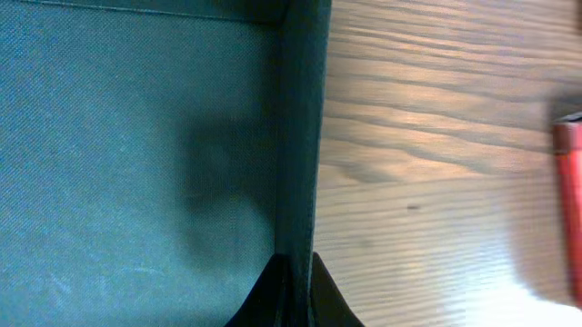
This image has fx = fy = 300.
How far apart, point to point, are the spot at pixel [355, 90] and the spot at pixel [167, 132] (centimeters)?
10.6
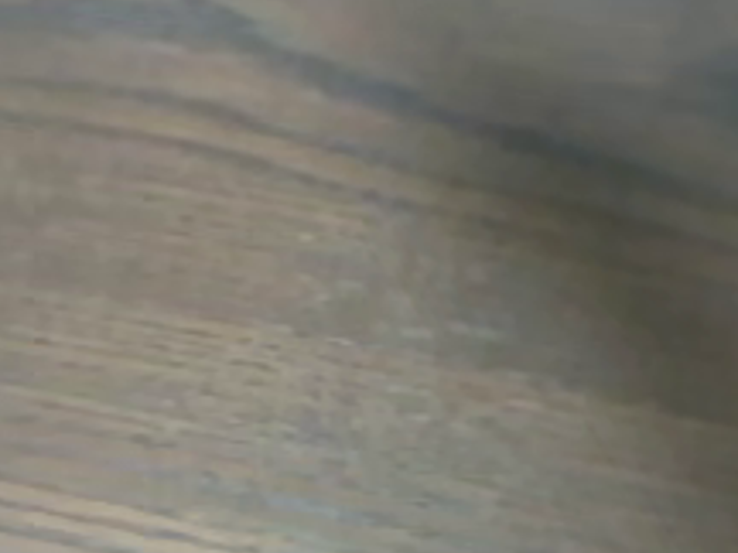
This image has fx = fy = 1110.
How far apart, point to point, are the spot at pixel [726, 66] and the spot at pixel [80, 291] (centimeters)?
22.8
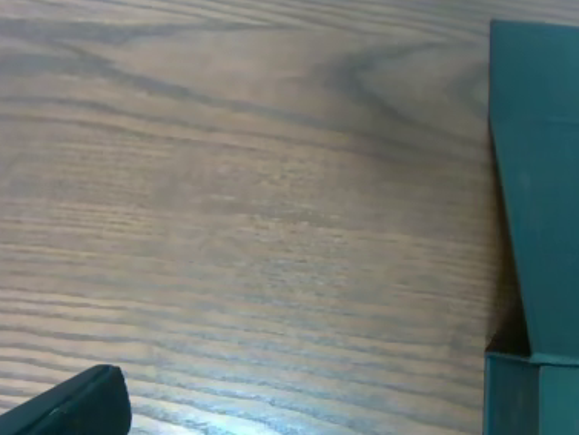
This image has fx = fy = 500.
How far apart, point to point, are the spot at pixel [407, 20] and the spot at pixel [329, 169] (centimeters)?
13.1
